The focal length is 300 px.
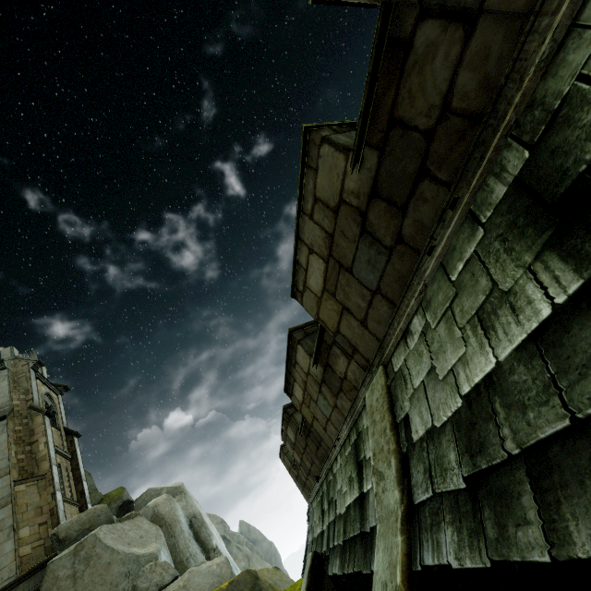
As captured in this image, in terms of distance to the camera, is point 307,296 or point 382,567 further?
point 307,296

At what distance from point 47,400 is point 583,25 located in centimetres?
3160

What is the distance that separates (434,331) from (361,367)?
6.62 ft

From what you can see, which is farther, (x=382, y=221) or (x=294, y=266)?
(x=294, y=266)

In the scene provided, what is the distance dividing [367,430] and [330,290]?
1.90 metres

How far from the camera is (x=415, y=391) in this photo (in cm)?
256

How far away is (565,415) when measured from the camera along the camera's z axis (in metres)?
1.13

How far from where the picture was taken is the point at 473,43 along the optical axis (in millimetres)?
1738

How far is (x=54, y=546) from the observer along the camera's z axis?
1504cm

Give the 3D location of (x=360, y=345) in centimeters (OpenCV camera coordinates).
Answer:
(87, 67, 396)

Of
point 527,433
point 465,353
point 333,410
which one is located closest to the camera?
point 527,433

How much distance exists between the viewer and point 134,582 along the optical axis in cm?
1328

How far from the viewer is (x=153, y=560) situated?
14312 millimetres

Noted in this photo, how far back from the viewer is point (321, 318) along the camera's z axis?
454 cm

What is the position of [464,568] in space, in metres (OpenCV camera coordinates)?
(0.90, 1.46, 1.58)

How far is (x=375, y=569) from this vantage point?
2.69 metres

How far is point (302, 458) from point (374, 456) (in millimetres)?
6567

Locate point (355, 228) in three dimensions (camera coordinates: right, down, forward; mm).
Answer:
(637, -716, 3162)

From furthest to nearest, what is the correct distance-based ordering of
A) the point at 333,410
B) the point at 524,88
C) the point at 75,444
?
the point at 75,444 > the point at 333,410 > the point at 524,88

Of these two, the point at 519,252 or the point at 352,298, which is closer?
the point at 519,252

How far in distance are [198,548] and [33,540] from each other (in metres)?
9.24

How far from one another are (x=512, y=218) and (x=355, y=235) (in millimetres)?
1745

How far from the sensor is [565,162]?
49.4 inches
